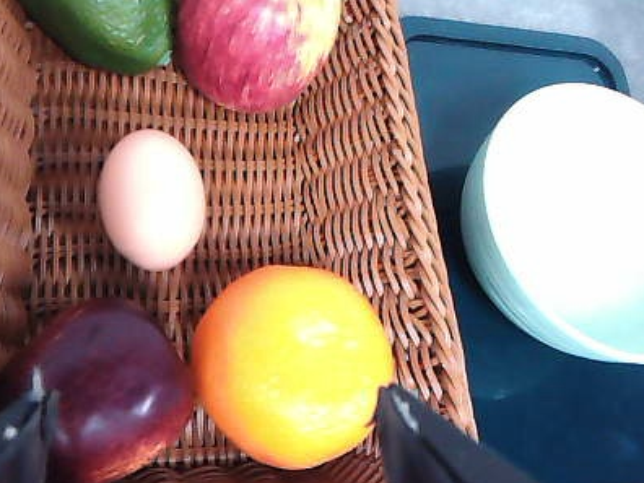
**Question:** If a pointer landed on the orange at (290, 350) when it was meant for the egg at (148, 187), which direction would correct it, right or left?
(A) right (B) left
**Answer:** (B) left

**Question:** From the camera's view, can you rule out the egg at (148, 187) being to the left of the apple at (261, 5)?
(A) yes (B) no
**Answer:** (B) no

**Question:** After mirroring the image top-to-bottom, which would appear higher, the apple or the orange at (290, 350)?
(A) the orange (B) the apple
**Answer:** (A) the orange

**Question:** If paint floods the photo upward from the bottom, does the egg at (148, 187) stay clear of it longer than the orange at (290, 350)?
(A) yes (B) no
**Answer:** (A) yes

